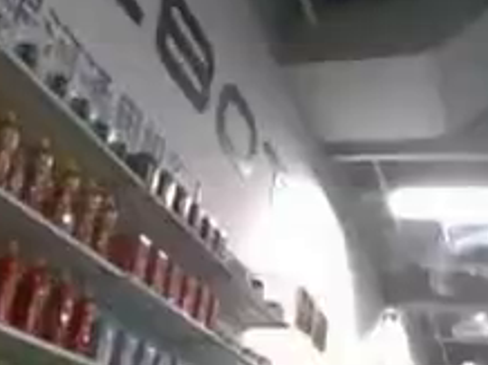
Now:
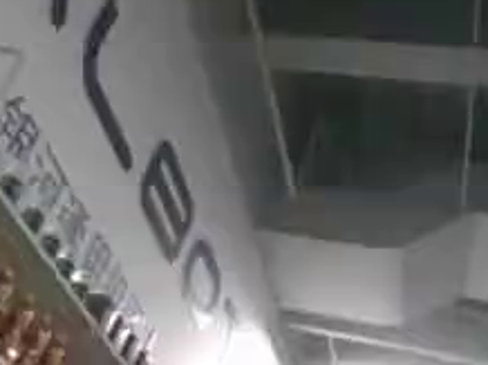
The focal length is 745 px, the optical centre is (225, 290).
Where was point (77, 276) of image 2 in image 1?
[113, 136]
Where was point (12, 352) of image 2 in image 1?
[67, 221]
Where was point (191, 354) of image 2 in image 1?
[241, 203]
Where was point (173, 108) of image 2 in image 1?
out of view
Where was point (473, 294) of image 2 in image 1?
out of view
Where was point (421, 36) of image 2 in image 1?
out of view
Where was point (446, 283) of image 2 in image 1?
out of view
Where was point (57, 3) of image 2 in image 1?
out of view
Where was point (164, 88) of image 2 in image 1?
out of view
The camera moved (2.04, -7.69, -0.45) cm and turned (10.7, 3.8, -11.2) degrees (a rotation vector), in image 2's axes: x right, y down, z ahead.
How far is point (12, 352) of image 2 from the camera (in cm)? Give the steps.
Same point in image 1: (67, 221)
Lens distortion: small
Without the rotation = (67, 221) rotated by (-10.7, -3.8, 11.2) degrees = (18, 325)
Parallax in y = 325 - 352 = -27 px
Pixels from centre = 325 - 290 = 35 px
Depth = (focal length × move down - pixels from centre × move ahead) / parallax = (745 × (-7.69) - 35 × (-0.45)) / (-27) = (-5729.05 - (-15.75)) / (-27) = -5713.3 / (-27) = 211.6 cm
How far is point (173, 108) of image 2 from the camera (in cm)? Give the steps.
Same point in image 1: out of view, so can't triangulate
Estimated depth ≈ 349.5 cm
